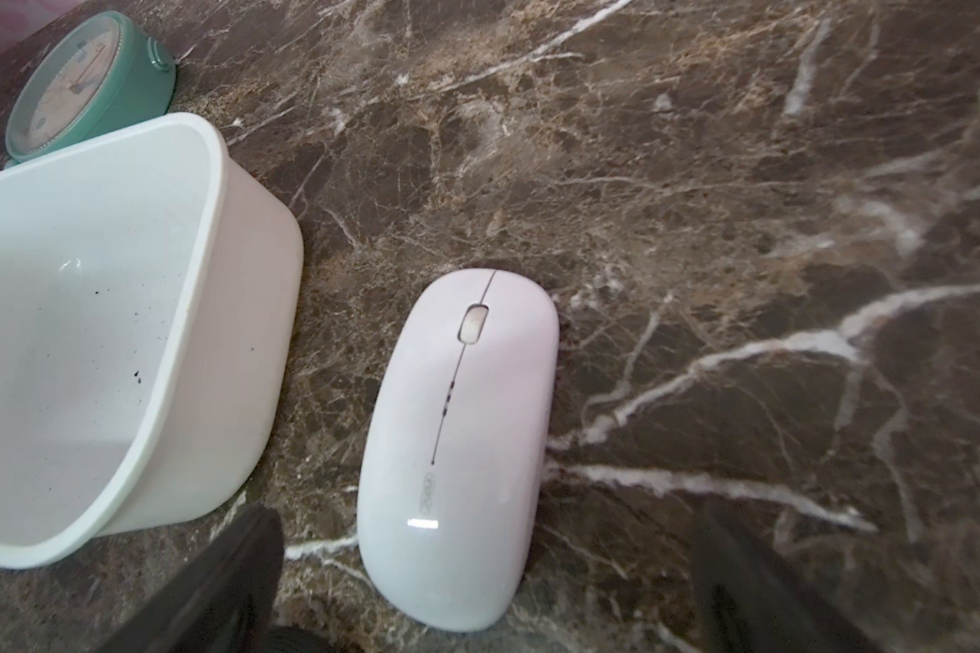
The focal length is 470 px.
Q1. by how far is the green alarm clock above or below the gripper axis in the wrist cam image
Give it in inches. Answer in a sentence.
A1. The tool-frame vertical offset from the gripper line to the green alarm clock comes out to 2.0 inches up.

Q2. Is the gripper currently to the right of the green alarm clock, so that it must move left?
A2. yep

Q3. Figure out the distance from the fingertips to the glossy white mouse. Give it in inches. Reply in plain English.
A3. Straight-line range from the fingertips to the glossy white mouse: 1.9 inches.

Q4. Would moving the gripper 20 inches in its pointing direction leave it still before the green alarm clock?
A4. nope

